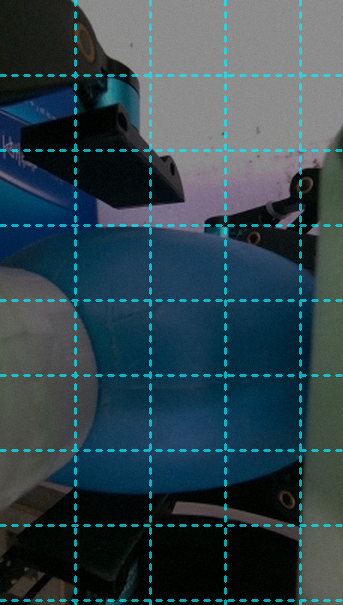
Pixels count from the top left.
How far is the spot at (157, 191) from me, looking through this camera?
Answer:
10.4 cm
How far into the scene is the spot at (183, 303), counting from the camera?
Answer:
5.7 cm
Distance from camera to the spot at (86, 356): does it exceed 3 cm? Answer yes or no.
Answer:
Yes
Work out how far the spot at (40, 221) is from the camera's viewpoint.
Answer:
27.0 cm
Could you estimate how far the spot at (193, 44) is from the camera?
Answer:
30.0 cm
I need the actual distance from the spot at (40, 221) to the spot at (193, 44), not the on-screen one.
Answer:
22.9 cm
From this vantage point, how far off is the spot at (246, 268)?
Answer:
6.2 cm
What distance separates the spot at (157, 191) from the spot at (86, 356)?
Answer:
6.9 cm
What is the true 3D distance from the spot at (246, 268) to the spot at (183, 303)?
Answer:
1.5 cm
